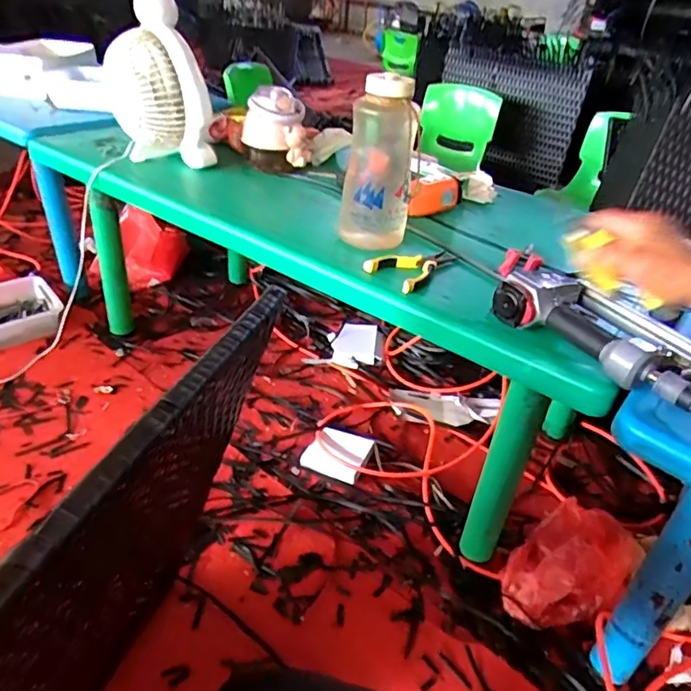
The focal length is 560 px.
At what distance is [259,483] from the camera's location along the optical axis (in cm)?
110.3

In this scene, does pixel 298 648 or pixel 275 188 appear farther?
pixel 275 188

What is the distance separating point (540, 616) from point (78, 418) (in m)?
1.008

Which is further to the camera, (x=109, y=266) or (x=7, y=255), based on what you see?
(x=7, y=255)

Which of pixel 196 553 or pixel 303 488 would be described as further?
pixel 303 488

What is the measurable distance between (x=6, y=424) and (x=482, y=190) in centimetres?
112.9

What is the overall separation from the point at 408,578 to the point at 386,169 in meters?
0.687

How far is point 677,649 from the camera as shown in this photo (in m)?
0.894

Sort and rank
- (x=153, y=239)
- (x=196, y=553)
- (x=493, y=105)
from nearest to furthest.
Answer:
(x=196, y=553) < (x=153, y=239) < (x=493, y=105)

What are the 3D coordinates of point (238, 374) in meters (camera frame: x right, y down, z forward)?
(-0.141, 0.038, 0.730)

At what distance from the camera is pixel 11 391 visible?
1281 mm

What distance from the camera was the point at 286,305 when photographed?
1.689m

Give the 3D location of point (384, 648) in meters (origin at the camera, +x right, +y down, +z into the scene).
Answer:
(0.060, 0.465, 0.854)

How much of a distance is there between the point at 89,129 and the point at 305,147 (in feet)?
1.778

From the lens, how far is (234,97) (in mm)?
2320

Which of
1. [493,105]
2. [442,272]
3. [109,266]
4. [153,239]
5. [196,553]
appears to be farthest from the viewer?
[493,105]

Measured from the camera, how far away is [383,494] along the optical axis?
1.123 metres

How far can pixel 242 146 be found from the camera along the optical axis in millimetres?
1225

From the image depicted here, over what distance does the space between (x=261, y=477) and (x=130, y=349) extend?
58.6 cm

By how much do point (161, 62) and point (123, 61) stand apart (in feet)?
0.335

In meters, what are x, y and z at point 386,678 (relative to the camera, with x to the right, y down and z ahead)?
(0.060, 0.490, 0.819)

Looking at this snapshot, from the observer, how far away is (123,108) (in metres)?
1.116

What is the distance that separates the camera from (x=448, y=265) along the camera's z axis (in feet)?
2.850
